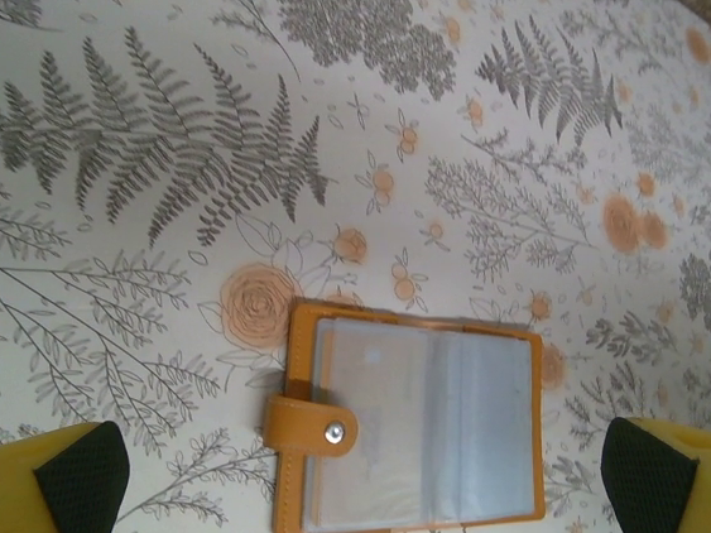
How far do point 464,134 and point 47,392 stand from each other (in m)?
0.26

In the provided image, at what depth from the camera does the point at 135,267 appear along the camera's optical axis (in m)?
0.20

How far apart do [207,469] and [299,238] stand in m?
0.11

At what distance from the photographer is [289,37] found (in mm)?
263

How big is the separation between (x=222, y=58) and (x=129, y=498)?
201 millimetres

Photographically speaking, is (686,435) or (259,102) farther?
(259,102)

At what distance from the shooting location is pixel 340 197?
259mm

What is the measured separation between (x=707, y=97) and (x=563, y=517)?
0.43 m

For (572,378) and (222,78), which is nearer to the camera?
(222,78)

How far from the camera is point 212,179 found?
228 mm

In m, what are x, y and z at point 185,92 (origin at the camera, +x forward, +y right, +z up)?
(0.229, -0.080, 0.082)

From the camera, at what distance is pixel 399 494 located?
23.4 cm

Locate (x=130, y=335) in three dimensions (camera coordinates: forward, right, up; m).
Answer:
(0.200, -0.092, -0.028)

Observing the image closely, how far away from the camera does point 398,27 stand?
0.992 feet

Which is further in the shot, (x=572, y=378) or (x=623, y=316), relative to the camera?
(x=623, y=316)

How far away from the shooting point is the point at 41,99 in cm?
20.0

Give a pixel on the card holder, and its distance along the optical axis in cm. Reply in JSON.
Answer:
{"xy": [413, 428], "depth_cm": 24.4}

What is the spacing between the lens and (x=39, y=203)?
193 millimetres
